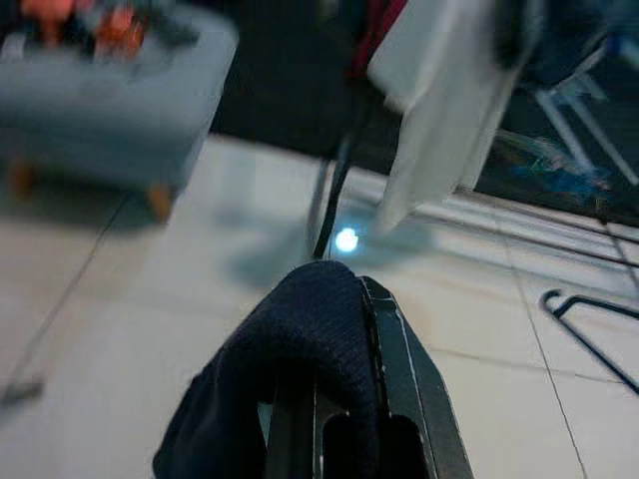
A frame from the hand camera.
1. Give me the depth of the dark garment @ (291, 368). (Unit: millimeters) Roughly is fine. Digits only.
69
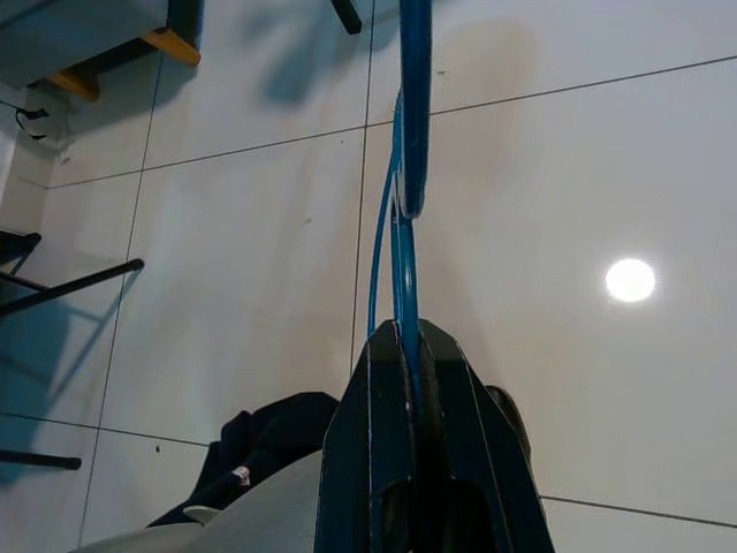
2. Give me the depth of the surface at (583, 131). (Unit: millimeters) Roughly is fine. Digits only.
706
